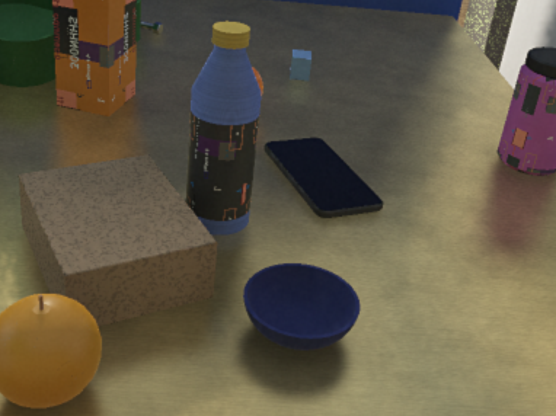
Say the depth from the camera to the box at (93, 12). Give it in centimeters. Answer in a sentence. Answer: The box at (93, 12) appears at a camera distance of 76.4 centimeters.
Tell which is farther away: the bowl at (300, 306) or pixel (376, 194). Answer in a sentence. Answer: When the bowl at (300, 306) and pixel (376, 194) are compared by camera distance, the farther is pixel (376, 194).
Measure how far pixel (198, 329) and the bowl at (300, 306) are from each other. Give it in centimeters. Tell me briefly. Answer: Pixel (198, 329) and the bowl at (300, 306) are 8.2 centimeters apart.
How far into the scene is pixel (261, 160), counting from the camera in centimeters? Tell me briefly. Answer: From the lens, pixel (261, 160) is about 77.2 centimeters away.
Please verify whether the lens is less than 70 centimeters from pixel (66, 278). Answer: Yes.
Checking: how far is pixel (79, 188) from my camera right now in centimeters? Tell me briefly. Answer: Pixel (79, 188) appears at a camera distance of 58.6 centimeters.
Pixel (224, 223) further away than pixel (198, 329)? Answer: Yes.
